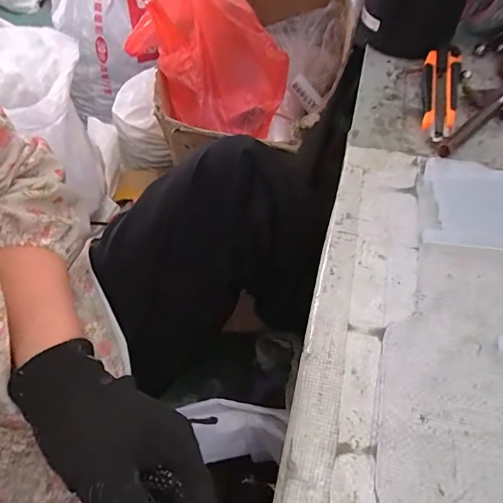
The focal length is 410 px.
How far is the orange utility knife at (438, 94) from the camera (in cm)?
41.9
